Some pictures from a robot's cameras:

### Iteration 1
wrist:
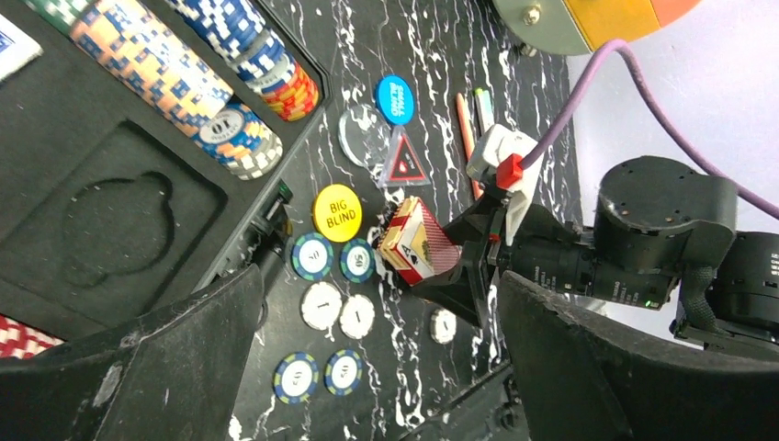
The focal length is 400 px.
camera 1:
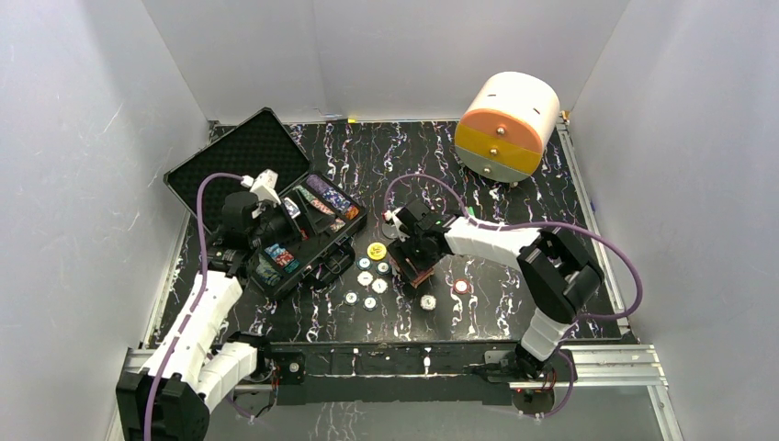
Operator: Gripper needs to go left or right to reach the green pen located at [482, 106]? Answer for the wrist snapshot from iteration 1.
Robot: Right

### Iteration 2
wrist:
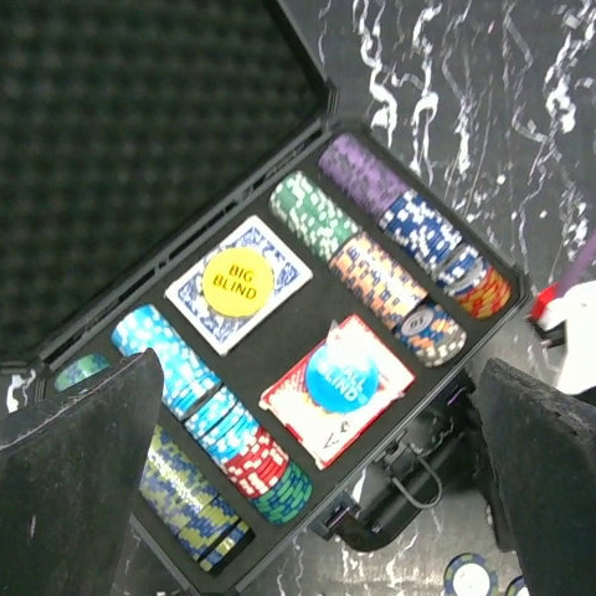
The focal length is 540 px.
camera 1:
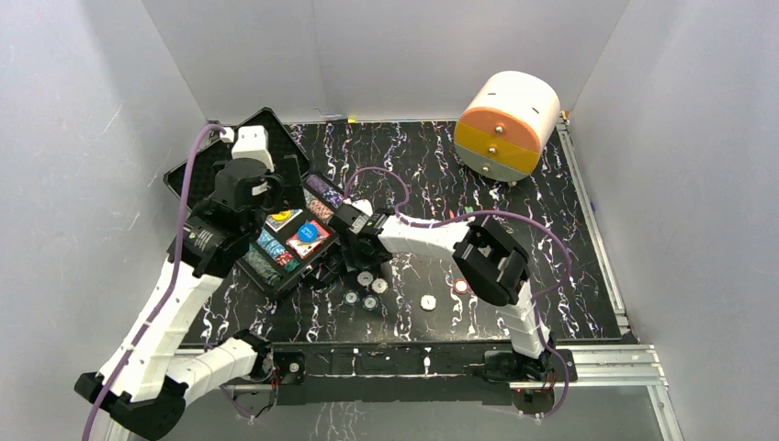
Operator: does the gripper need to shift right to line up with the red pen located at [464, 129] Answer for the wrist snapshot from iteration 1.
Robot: Yes

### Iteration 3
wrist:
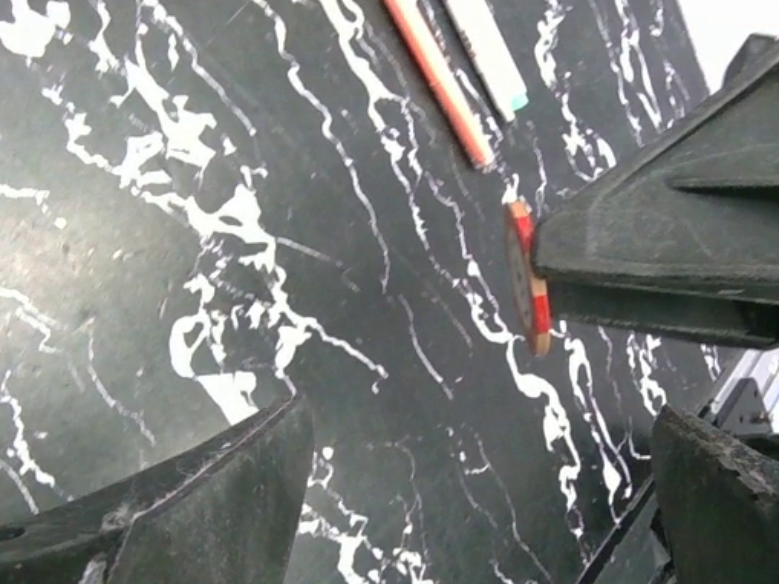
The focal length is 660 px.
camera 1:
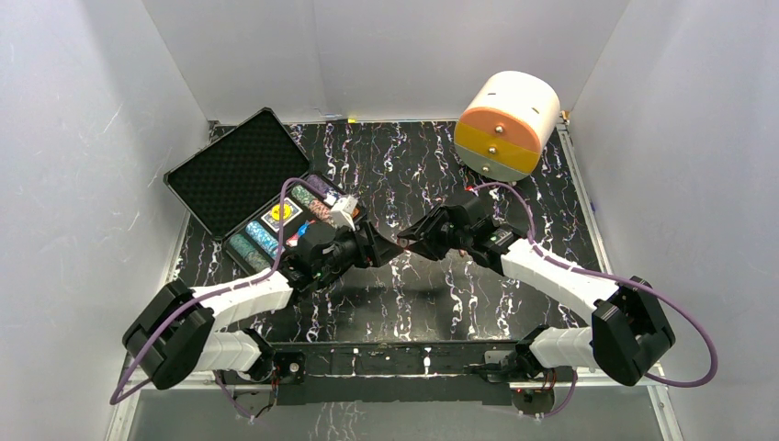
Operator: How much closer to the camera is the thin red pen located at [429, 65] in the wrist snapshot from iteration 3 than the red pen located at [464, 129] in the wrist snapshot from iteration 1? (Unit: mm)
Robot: 160 millimetres
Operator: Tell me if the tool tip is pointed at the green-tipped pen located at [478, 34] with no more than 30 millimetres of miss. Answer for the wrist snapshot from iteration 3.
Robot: No
